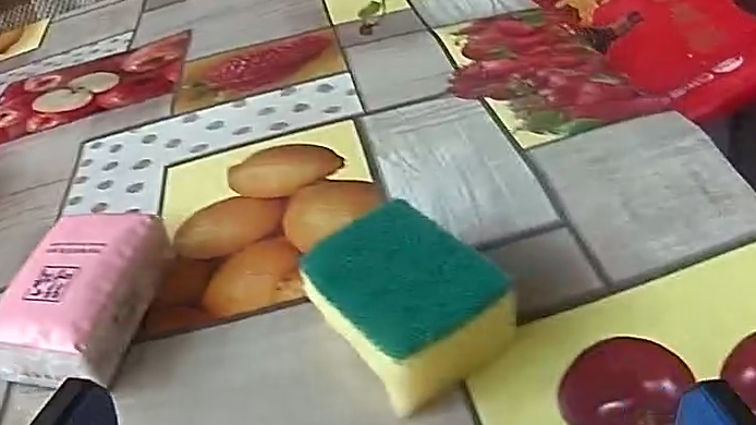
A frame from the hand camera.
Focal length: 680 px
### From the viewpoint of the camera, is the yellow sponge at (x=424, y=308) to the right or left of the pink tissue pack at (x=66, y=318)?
right

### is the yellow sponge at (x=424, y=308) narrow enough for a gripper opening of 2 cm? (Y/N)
N

